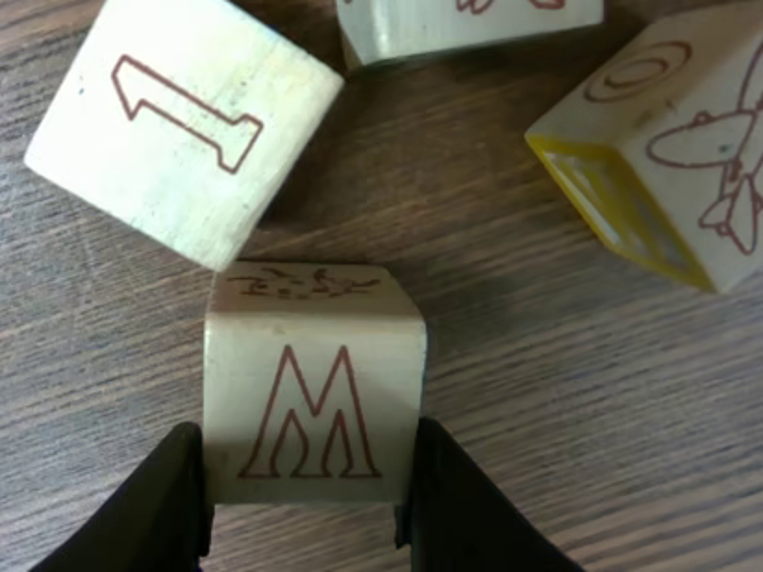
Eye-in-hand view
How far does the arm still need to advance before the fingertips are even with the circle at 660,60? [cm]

2.1

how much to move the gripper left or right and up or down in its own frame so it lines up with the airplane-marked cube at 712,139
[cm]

5.5 right, 4.9 up

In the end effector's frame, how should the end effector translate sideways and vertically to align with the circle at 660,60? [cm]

5.3 right, 5.7 up

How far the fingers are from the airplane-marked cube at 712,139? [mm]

74

